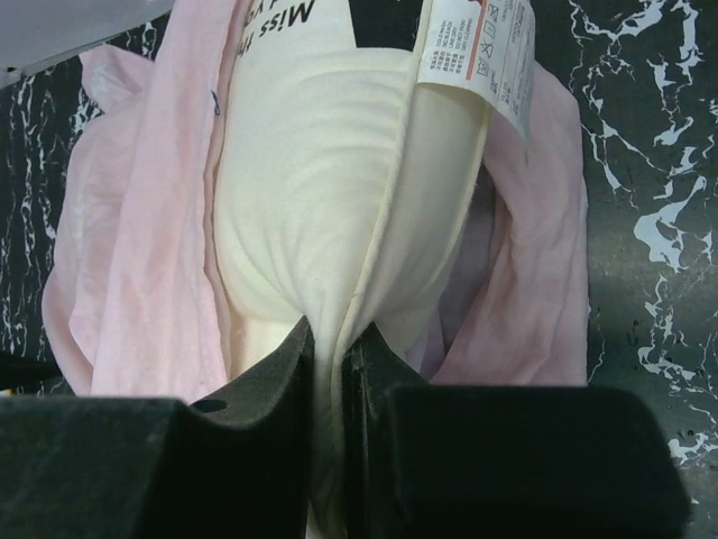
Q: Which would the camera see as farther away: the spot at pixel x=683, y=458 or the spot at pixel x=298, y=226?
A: spot at pixel x=683, y=458
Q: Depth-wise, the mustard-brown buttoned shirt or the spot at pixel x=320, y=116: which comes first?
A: not visible
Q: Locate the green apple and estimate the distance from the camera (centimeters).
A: no green apple visible
